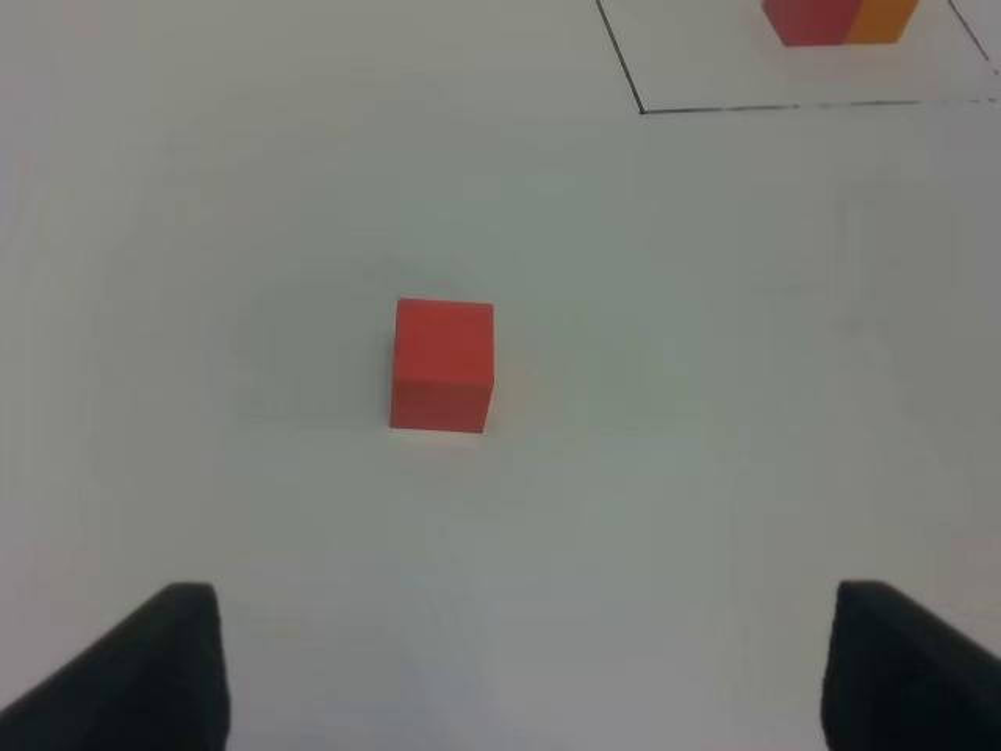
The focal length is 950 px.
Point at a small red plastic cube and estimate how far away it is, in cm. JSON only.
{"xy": [443, 360], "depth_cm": 37.3}
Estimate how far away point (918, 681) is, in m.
0.101
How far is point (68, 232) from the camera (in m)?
0.434
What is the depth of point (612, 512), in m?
0.392
